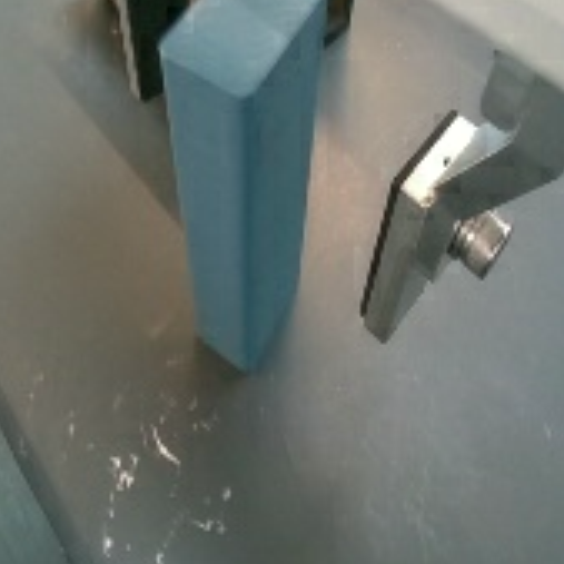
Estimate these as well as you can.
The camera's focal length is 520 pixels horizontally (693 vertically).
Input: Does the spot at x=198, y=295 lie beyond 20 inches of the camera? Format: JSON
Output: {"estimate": false}
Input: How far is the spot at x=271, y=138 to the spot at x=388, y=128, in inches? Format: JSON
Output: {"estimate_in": 5.3}
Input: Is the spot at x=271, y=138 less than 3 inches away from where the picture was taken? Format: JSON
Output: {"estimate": false}
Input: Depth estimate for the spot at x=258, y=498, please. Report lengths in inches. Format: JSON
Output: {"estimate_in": 6.9}
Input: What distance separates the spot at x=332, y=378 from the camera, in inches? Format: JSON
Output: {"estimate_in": 7.7}
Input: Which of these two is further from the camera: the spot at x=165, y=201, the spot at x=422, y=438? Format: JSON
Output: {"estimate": "spot at x=165, y=201"}
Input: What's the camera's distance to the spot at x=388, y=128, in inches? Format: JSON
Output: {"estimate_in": 10.0}
